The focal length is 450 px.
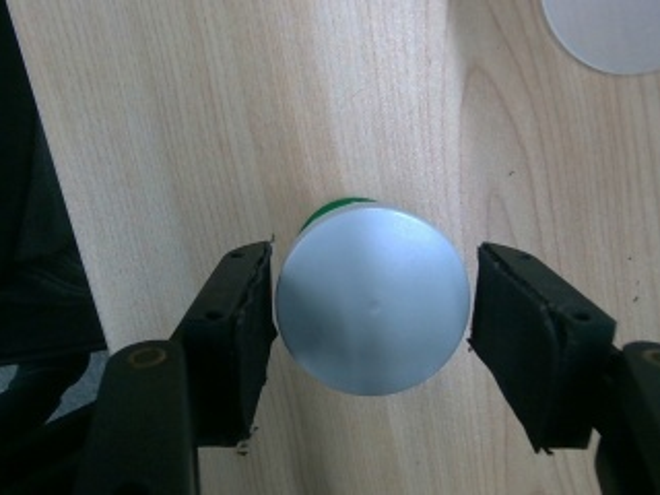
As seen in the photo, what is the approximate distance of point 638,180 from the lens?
0.14 metres

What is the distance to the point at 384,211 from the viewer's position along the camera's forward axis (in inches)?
3.17

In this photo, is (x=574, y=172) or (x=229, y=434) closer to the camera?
(x=229, y=434)

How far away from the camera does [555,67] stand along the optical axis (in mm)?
136

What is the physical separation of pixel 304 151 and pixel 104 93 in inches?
2.50

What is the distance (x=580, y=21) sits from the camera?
0.439ft

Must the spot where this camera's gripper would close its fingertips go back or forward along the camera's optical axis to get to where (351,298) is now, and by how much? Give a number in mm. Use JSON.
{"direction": "back", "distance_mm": 26}

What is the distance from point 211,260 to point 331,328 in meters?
0.07

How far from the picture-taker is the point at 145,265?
145 mm

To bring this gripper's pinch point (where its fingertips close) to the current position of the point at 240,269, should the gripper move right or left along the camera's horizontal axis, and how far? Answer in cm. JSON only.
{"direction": "left", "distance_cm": 2.8}

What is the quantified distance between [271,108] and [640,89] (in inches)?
4.52

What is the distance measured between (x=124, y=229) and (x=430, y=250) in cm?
10.2

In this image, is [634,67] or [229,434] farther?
[634,67]

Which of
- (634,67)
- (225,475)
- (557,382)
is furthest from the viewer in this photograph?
(225,475)

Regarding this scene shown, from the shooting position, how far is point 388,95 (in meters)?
0.14

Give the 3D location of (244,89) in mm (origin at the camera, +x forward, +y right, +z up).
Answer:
(137, -26, 48)

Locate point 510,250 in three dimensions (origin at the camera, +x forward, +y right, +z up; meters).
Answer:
(0.095, 0.038, -0.001)

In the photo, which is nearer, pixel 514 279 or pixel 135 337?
pixel 514 279

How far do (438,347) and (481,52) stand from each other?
94mm

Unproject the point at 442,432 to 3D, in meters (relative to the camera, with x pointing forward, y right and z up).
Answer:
(0.154, 0.039, -0.064)

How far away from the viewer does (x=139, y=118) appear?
138 millimetres

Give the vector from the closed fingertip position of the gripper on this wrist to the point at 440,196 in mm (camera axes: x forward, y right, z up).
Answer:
(30, 25, 22)

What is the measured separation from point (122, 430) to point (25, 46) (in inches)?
5.26

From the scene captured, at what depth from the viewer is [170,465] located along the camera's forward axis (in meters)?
0.05

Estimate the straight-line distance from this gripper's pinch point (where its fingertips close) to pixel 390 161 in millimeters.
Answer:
44

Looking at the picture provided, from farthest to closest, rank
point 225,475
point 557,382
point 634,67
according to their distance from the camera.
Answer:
point 225,475 → point 634,67 → point 557,382

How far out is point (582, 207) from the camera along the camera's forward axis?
0.14 metres
